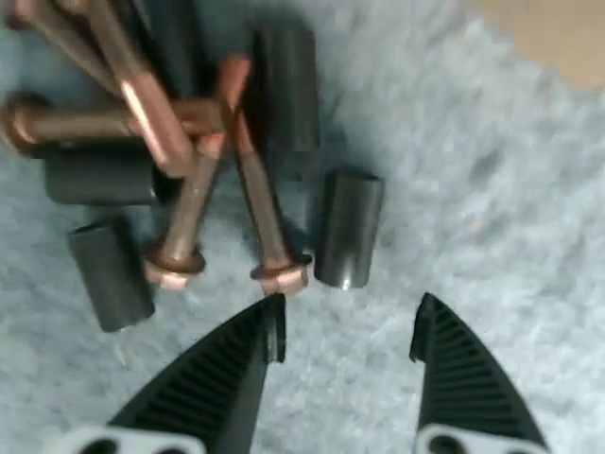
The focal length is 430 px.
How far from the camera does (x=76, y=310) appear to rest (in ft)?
0.506

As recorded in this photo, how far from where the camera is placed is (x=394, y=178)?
0.456 ft

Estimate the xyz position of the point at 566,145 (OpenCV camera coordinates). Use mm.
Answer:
(79, -26, 134)

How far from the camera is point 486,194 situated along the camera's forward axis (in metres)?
0.139

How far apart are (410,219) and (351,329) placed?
4.4cm

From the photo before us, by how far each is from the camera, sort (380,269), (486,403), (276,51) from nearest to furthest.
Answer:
(486,403)
(276,51)
(380,269)

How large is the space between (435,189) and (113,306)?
0.112 metres

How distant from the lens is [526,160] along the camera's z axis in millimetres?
136

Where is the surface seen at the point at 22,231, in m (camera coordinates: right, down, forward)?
(-0.102, 0.001, 0.149)

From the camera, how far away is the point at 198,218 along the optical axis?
0.136 meters

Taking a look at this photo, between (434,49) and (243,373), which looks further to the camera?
(434,49)

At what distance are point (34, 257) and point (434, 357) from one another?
0.452 feet

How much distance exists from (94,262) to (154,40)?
0.237ft

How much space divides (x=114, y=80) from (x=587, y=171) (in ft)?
0.489

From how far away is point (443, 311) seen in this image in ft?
0.414

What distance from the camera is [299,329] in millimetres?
153

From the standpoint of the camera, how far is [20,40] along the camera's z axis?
0.136 m

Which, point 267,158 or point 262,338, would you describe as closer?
point 262,338

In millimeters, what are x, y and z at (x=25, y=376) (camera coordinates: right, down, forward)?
(-109, 57, 161)

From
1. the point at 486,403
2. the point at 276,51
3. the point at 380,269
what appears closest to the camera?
the point at 486,403

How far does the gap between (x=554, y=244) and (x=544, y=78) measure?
0.053m

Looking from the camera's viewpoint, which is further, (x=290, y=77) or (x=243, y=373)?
(x=290, y=77)

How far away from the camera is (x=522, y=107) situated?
0.434 ft
